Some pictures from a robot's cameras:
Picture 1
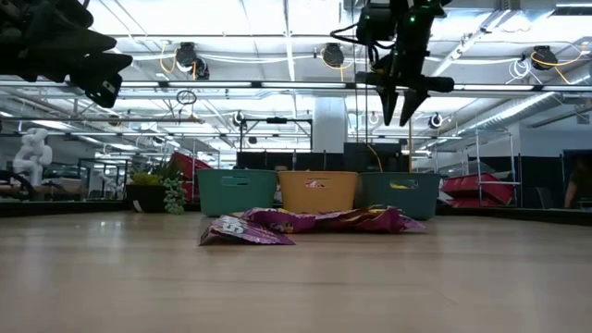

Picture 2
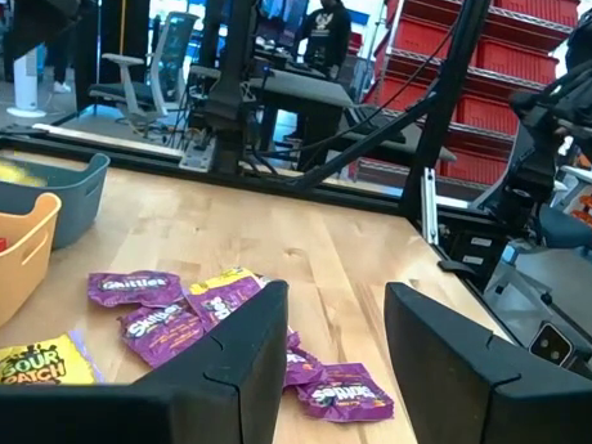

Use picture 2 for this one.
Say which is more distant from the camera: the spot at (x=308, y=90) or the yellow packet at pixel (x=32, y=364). The spot at (x=308, y=90), it's more distant.
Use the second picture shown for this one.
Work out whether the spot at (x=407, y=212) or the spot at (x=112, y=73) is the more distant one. The spot at (x=112, y=73), by depth.
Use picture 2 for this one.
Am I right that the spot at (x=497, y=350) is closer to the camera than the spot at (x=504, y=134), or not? yes
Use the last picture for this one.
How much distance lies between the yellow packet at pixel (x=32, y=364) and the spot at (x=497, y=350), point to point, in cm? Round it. Just about 33 centimeters.
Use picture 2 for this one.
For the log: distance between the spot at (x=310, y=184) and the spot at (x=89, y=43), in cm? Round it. About 341 centimeters, straight-line.
